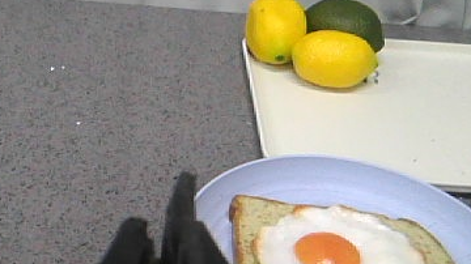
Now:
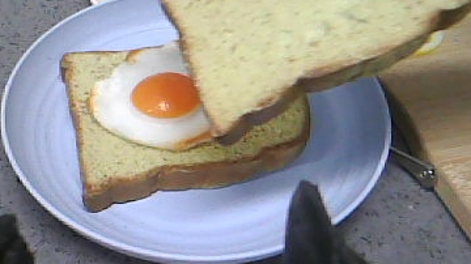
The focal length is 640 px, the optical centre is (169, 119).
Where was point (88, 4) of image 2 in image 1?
[260, 155]
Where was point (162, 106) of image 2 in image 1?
[323, 263]
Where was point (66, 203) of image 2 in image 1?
out of view
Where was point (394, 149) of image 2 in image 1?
out of view
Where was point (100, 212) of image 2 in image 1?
out of view
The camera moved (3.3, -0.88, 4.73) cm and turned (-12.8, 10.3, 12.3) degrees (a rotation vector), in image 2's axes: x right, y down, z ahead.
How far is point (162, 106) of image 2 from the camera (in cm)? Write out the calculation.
In image 1: (323, 263)
Lens distortion: small
Without the rotation = (323, 263) rotated by (12.8, -10.3, -12.3) degrees = (214, 94)
Disparity in x = 214 − 162 = 52 px
Pixels from centre = 214 − 169 = 45 px
Depth = (focal length × move right − pixels from centre × move ahead) / disparity = (640 × 3.3 − 45 × 4.73) / 52 = (2112 − 212.85) / 52 = 1899.15 / 52 = 36.5 cm
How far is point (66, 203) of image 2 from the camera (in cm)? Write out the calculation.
In image 1: out of view, so can't triangulate
Depth by eye ≈ 34.8 cm
